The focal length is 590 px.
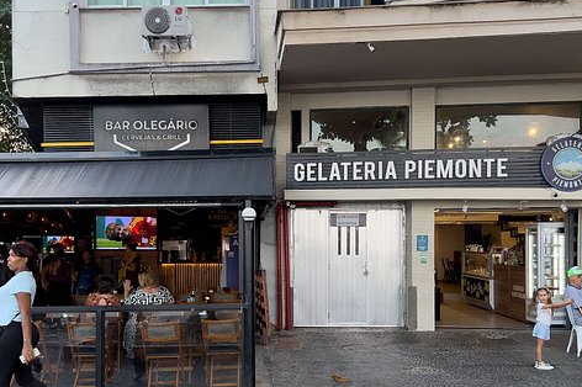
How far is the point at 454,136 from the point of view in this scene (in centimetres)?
1187

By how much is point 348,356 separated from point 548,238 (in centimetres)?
532

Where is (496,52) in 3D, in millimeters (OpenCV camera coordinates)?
(3463, -2366, 10351)

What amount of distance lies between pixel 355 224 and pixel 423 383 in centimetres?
458

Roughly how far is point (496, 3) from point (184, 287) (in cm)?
782

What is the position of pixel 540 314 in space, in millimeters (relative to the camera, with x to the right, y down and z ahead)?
(3467, 1694, 8231)

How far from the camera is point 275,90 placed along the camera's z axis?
35.6 feet

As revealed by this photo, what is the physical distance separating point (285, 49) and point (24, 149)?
13.0 metres

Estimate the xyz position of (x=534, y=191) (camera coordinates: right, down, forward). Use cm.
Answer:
(444, -2, 1098)

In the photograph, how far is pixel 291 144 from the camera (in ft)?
39.0

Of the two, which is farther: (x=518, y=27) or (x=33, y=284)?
(x=518, y=27)

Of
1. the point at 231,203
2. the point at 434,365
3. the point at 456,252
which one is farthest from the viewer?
the point at 456,252

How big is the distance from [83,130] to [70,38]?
5.34 ft

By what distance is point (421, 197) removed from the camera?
36.5ft

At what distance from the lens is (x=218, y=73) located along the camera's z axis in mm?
10824

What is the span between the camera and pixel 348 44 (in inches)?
390

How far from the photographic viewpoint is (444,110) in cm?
1191

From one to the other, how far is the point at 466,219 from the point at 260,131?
19.3 ft

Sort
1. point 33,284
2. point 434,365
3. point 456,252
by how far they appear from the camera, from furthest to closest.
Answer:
point 456,252, point 434,365, point 33,284

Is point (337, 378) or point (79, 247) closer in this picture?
point (337, 378)

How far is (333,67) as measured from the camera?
35.9ft

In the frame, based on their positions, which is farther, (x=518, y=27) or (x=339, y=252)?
(x=339, y=252)

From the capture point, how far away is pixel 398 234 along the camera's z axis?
11.6m
